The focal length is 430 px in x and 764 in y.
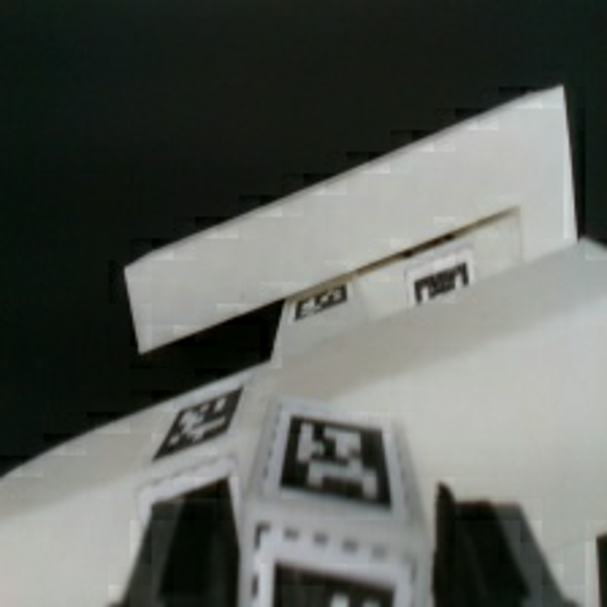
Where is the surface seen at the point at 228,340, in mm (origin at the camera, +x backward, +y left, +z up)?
(-198, 37, -11)

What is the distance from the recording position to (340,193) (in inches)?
6.37

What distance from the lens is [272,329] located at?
0.644 ft

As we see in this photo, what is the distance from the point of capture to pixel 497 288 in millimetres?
117

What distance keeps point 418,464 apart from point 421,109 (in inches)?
4.40

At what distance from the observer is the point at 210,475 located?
101 mm

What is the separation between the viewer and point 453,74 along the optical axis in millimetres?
182

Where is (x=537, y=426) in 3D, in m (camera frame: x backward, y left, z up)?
(-0.095, -0.051, -0.016)

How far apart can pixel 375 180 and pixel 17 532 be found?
0.412 feet

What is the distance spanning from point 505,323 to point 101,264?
0.171 metres

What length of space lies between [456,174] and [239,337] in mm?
102

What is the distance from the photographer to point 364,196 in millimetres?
162

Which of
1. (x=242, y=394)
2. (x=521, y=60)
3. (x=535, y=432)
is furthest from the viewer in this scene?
(x=521, y=60)

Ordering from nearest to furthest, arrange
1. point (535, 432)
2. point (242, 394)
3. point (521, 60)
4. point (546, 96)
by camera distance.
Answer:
point (535, 432) < point (242, 394) < point (546, 96) < point (521, 60)

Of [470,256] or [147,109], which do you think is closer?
[470,256]

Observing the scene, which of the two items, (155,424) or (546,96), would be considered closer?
(155,424)

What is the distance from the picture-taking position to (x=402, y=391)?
0.316ft

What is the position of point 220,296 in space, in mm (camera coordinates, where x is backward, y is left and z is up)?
(-167, 34, 0)

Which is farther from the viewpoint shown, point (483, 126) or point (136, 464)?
point (483, 126)

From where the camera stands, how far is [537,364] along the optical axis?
9.4 cm

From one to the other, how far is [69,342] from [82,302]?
1.3 cm

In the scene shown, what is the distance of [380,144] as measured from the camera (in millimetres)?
186
